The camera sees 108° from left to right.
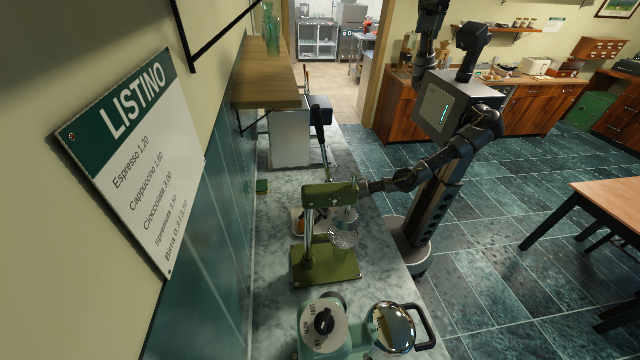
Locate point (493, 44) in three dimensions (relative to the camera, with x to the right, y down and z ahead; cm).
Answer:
(237.5, -185.5, 324.0)

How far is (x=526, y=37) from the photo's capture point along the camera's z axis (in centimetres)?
325.7

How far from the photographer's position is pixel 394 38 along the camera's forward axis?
9.739ft

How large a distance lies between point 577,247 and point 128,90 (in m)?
3.349

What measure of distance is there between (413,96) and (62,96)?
10.444 feet

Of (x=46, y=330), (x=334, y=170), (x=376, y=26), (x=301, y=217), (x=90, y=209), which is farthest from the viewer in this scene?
(x=376, y=26)

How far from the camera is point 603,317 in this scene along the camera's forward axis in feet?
5.652

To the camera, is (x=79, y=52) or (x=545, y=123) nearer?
(x=79, y=52)

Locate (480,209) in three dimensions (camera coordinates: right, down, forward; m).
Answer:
(1.714, 0.315, 2.528)

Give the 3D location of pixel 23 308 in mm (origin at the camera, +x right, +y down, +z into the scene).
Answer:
(-166, 72, 132)

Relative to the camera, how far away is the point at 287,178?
1379 mm

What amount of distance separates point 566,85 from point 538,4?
111.6 cm

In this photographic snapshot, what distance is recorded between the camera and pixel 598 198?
1.599 metres

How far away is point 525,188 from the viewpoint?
2831 mm

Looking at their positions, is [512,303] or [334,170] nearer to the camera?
[334,170]

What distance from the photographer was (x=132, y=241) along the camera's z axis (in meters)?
0.232

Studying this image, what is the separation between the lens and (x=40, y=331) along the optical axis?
14.0cm

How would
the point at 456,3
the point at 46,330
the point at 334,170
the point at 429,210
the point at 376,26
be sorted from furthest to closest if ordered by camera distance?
1. the point at 376,26
2. the point at 456,3
3. the point at 429,210
4. the point at 334,170
5. the point at 46,330

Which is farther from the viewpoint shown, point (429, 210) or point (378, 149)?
point (378, 149)

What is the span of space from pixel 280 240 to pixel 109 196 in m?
0.900

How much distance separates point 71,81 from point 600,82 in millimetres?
6368

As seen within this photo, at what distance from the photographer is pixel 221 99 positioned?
674 millimetres

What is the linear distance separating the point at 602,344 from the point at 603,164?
2.976 meters
